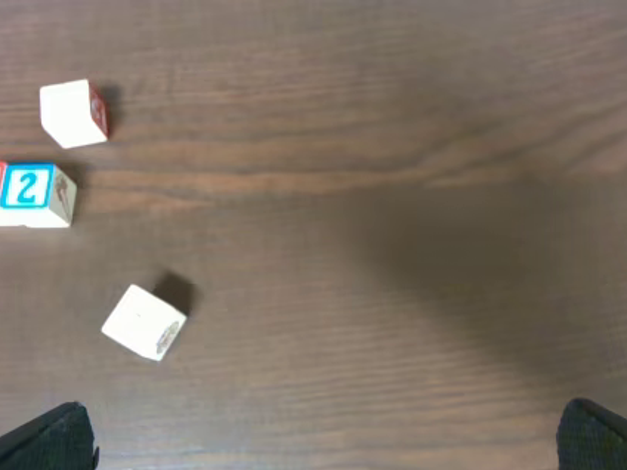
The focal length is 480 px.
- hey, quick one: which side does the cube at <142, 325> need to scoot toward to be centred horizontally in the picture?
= right
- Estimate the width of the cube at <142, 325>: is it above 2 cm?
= Yep.
